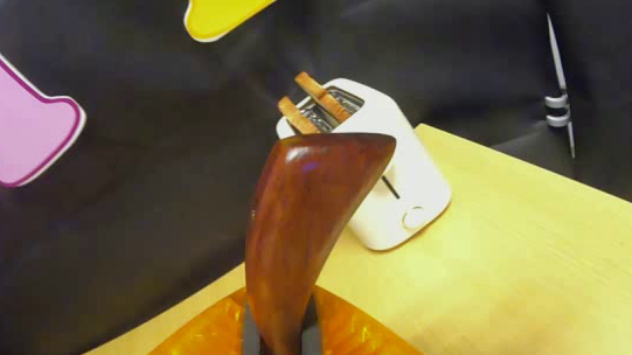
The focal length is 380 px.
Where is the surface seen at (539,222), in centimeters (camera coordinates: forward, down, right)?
(34.8, 6.2, 23.9)

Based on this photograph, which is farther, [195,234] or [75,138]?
[195,234]

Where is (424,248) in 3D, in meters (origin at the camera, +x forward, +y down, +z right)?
(0.415, 0.094, 0.126)

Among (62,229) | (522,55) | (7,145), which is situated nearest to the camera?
(7,145)

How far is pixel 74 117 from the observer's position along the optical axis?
342 mm

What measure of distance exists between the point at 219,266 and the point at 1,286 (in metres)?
0.34

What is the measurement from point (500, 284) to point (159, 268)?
43.5 centimetres

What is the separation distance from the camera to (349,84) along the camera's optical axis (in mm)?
457

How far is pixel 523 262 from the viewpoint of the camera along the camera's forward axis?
1.067 feet

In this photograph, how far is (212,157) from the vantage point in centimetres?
45.4

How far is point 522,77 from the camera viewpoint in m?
0.52

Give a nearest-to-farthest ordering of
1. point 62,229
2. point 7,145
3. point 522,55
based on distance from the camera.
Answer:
point 7,145, point 62,229, point 522,55

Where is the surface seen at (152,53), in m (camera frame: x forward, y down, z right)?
(0.358, -0.151, -0.177)

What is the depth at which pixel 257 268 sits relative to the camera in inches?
3.99

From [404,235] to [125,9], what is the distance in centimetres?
42.6

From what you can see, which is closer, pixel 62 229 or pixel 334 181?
pixel 334 181

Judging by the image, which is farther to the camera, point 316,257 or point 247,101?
point 247,101

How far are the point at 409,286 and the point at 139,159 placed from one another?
1.139 feet

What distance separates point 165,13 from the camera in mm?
344

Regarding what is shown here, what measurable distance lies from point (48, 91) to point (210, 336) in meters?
0.36

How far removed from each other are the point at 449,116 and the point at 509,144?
13.7 cm

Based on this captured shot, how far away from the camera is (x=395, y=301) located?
37.7cm

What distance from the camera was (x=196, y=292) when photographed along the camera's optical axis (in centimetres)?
54.8
